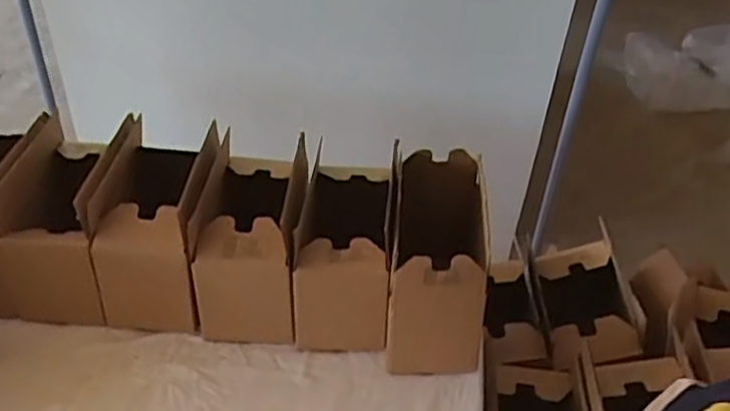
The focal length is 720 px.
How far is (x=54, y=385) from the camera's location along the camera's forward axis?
32.04 inches

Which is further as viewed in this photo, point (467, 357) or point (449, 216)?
point (449, 216)

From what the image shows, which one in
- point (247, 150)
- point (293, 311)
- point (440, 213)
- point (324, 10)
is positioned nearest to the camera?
point (324, 10)

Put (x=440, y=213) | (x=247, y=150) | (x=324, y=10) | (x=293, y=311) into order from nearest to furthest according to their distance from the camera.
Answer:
(x=324, y=10) → (x=293, y=311) → (x=440, y=213) → (x=247, y=150)

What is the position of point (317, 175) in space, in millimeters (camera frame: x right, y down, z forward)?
(-61, -38, 920)

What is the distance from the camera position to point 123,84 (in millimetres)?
1186

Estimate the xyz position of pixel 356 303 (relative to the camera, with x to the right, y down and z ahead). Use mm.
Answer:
(-10, 111, 818)

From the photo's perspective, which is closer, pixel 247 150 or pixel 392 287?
pixel 392 287

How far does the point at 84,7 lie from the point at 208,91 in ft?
0.752

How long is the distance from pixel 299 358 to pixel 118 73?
599 mm

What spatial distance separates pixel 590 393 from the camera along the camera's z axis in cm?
84.3

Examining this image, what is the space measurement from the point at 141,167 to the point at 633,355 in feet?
2.274

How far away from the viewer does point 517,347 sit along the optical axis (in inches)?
39.55

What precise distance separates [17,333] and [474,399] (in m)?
0.548

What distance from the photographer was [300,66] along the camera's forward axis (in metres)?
0.918

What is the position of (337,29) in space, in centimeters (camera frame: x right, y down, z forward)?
(-3.0, -19.4, 79.7)

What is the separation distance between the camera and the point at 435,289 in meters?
0.753

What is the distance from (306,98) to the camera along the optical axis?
3.286 feet

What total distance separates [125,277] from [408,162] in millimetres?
358

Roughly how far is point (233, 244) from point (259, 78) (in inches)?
11.52

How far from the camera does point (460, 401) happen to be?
2.720 ft

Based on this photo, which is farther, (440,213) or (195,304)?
(440,213)

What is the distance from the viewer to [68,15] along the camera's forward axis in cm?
114.9
